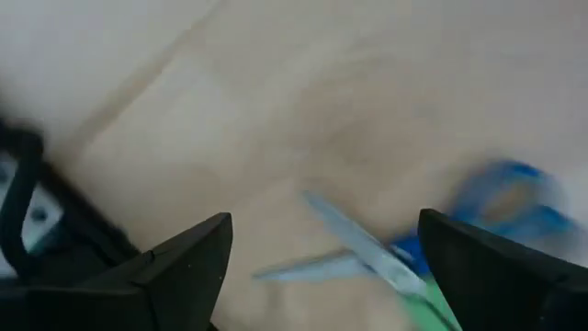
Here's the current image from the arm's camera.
Seen from the camera, the surface at <253, 292> lies at a depth of 215 mm.
Measured point to point, the surface at <253, 292> and the surface at <572, 239> are 217 mm apart.
The surface at <62, 138> has a depth from the camera of 194 mm.
The actual distance between the surface at <411, 271> and the surface at <275, 119> is close to 129 mm.
Measured point to point, the surface at <89, 238> and the surface at <62, 138> are 69 mm apart.
Measured from the camera, the surface at <89, 238> is 190 mm away.
